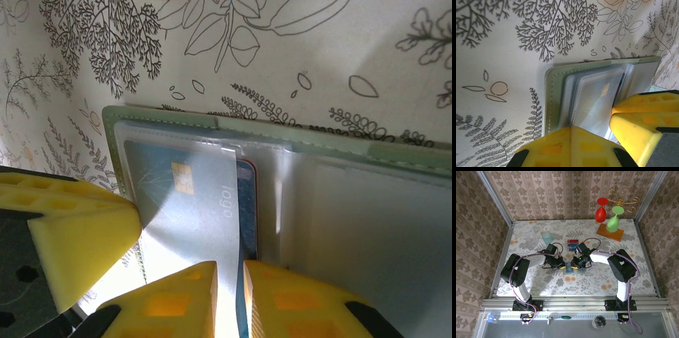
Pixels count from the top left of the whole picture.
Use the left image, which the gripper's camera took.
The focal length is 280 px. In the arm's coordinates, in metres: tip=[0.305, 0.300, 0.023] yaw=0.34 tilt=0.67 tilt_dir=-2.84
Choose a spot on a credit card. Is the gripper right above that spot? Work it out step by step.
Credit card: pixel (194, 204)
Going straight down, the gripper lands at: (238, 267)
Error right in the image ~ -0.019 m
Error up in the image ~ 0.019 m
Image right, in the arm's axes = (cos(yaw), sin(yaw)) = (cos(0.34), sin(0.34)) = (0.943, 0.333)
Image up, in the arm's axes = (-sin(yaw), cos(yaw)) = (-0.333, 0.943)
Move = error right * image right + error up * image up = -0.019 * (0.943, 0.333) + 0.019 * (-0.333, 0.943) = (-0.024, 0.012) m
New position = tip + move = (0.305, 0.300) + (-0.024, 0.012) = (0.281, 0.312) m
Length of the move = sqrt((-0.024)**2 + 0.012**2) = 0.027 m
Lined up (within 0.02 m)? 0.027 >= 0.02, so no
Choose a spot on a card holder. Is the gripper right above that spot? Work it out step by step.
Card holder: pixel (176, 116)
Going straight down, the gripper lands at: (238, 267)
Error right in the image ~ -0.029 m
Error up in the image ~ 0.048 m
Image right, in the arm's axes = (cos(yaw), sin(yaw)) = (cos(0.34), sin(0.34)) = (0.943, 0.333)
Image up, in the arm's axes = (-sin(yaw), cos(yaw)) = (-0.333, 0.943)
Move = error right * image right + error up * image up = -0.029 * (0.943, 0.333) + 0.048 * (-0.333, 0.943) = (-0.043, 0.036) m
New position = tip + move = (0.305, 0.300) + (-0.043, 0.036) = (0.262, 0.336) m
Length of the move = sqrt((-0.043)**2 + 0.036**2) = 0.056 m
Lined up (within 0.02 m)? 0.056 >= 0.02, so no
